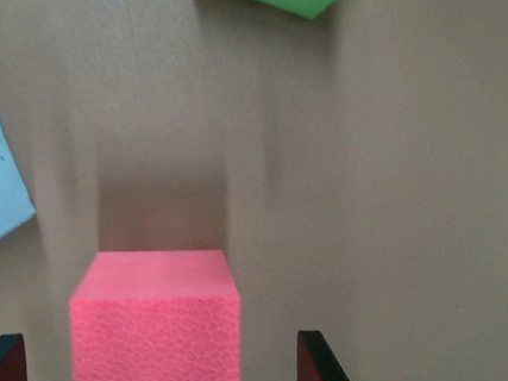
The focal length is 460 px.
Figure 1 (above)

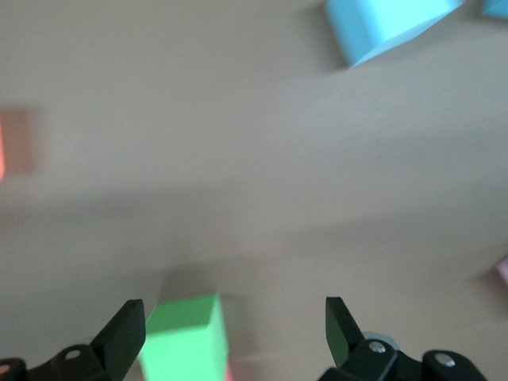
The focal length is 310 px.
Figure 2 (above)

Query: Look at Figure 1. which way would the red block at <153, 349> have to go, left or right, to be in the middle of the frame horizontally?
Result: right
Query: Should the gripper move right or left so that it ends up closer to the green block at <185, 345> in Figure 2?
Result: left
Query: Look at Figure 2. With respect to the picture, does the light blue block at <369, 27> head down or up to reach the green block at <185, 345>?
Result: down
